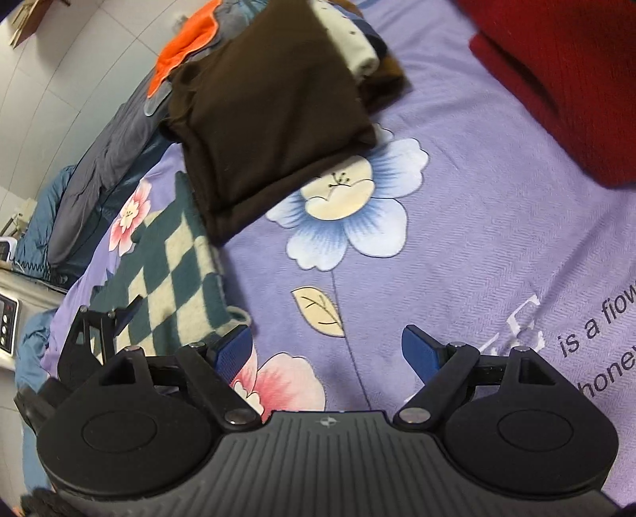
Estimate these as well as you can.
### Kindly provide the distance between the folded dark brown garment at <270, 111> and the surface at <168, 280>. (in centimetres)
It comes to 21.2 cm.

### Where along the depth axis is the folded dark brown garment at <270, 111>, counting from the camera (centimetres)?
It's roughly 23.5 cm from the lens.

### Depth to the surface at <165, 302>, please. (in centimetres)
29.6 cm or so.

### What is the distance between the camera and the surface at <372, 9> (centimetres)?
It's roughly 26.0 cm from the lens.

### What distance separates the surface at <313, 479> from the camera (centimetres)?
Maybe 4.1 cm.

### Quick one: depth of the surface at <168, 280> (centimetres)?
About 30.3 cm from the camera.

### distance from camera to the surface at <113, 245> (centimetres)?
I'd say 47.4 cm.

